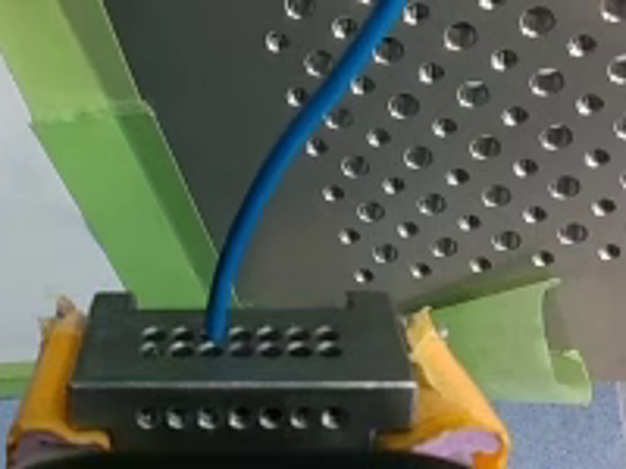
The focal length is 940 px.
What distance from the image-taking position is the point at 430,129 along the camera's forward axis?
29.1 centimetres

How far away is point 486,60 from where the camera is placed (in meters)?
0.272

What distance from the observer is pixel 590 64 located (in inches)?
10.60

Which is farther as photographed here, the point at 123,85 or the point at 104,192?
the point at 104,192

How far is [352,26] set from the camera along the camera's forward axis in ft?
0.891

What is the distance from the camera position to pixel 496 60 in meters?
0.275

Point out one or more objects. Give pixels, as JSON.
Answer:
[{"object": "blue cable", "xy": [355, 57]}]

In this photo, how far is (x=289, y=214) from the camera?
0.325 m

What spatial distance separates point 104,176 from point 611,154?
16.4 centimetres

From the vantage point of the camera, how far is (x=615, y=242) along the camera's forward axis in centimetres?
31.6

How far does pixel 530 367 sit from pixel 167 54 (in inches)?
6.82

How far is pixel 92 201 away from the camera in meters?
0.333

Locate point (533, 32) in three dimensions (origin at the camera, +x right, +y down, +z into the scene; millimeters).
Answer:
(60, -55, 265)

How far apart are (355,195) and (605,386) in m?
0.186

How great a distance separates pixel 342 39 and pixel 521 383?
0.512 ft

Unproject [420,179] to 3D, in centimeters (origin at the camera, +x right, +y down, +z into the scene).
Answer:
(3.4, -1.8, 30.6)

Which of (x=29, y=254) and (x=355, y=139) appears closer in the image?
(x=355, y=139)

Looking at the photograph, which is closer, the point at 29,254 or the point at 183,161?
the point at 183,161
